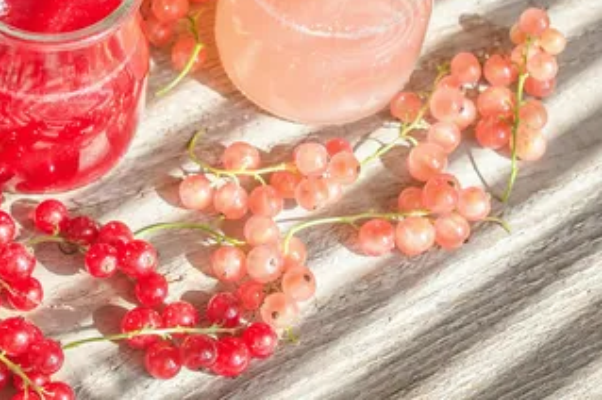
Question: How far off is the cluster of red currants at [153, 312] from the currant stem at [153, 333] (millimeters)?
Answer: 10 mm

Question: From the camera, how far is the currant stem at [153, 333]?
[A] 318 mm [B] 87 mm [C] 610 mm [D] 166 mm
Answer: [C] 610 mm

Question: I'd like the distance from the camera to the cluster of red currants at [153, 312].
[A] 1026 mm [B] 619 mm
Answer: [B] 619 mm

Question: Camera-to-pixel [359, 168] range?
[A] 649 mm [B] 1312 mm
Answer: [A] 649 mm

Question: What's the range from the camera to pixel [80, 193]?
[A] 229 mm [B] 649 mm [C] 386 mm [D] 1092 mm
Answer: [B] 649 mm

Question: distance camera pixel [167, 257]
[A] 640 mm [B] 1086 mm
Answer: [A] 640 mm

